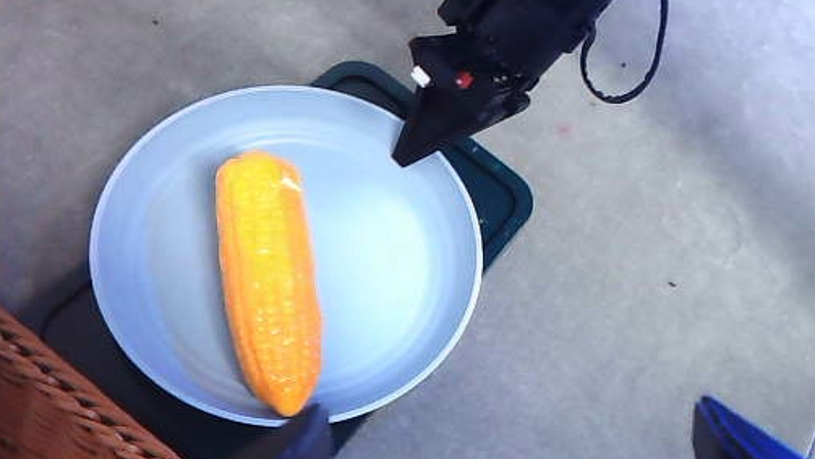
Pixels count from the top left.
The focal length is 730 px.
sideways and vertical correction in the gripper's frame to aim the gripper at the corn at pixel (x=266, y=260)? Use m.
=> 0.131 meters to the left; 0.072 meters down
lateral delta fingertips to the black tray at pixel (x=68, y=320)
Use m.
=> 0.229 meters to the left
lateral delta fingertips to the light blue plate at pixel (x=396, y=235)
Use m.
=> 0.074 meters to the left
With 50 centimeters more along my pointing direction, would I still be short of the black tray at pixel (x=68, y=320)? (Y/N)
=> N
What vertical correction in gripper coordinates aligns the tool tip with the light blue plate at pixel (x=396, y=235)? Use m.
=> 0.083 meters down
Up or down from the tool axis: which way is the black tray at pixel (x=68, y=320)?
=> down
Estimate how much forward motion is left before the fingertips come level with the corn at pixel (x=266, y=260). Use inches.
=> about 10.0 inches
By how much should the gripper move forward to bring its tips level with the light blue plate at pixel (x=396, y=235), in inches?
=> about 12.6 inches
